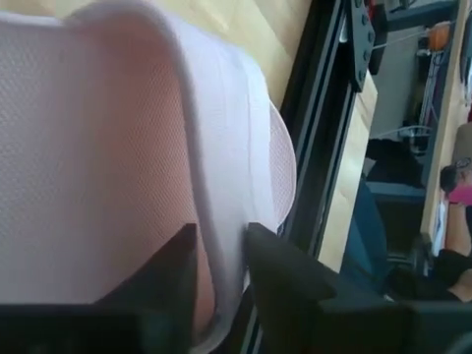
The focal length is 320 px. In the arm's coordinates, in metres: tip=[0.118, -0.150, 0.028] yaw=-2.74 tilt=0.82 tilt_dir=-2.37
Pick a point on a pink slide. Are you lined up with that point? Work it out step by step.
Pink slide: pixel (221, 226)
Spot straight below the gripper: (167, 218)
Gap right in the image ≈ -0.015 m (as if seen from straight overhead; perspective puts the point's pixel right of the landing spot)
Gap up in the image ≈ 0.006 m (as if seen from straight overhead; perspective puts the point's pixel below the landing spot)
Image right, in the arm's axes = (cos(yaw), sin(yaw)) = (cos(-2.74), sin(-2.74)) = (-0.920, -0.391)
Image up, in the arm's axes = (-sin(yaw), cos(yaw)) = (0.391, -0.920)
Move = gap right × image right + gap up × image up = -0.015 × (-0.920, -0.391) + 0.006 × (0.391, -0.920) = (0.016, 0.000) m
Goal = tip + move = (0.118, -0.150) + (0.016, 0.000) = (0.134, -0.150) m
Length of the move = √(0.016² + 0.000²) = 0.016 m
Lined up (within 0.02 m)? 0.016 < 0.02, so yes
